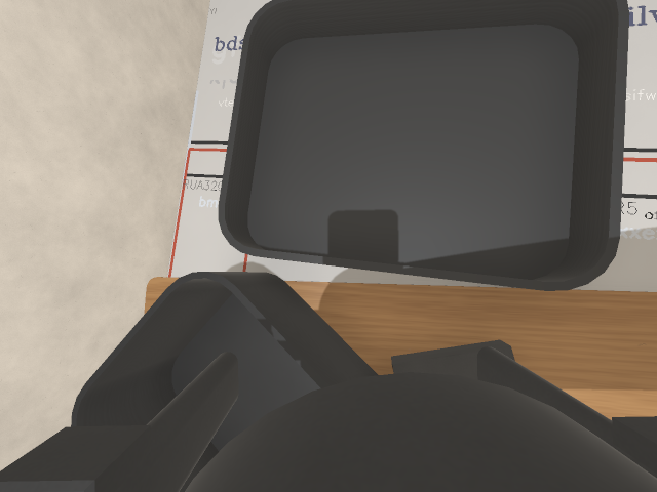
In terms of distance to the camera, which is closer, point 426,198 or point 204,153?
point 426,198

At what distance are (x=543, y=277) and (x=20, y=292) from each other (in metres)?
0.515

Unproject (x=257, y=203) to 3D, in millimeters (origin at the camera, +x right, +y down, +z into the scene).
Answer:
(-67, -40, 260)

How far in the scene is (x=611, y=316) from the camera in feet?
0.645

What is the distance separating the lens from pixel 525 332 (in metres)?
0.206

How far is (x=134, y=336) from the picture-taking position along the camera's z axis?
17.8 centimetres

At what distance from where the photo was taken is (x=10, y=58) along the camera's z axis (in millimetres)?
286

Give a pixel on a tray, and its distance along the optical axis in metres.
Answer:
(431,138), 0.233 metres

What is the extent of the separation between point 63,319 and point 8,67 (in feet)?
0.942

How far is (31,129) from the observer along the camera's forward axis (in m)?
0.308

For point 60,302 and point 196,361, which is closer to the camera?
point 196,361

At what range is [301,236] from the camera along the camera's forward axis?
0.813 ft

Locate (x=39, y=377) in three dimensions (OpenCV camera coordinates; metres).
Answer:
(-0.350, 0.160, 0.337)

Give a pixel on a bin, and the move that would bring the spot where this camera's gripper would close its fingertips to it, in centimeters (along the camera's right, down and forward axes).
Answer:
(209,331), offset (-12.1, 2.4, 13.5)

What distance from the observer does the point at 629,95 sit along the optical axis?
0.209 meters

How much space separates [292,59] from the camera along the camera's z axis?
26.7cm

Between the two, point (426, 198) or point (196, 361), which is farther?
point (196, 361)

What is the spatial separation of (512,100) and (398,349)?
0.219 metres

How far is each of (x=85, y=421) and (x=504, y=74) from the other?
400 mm
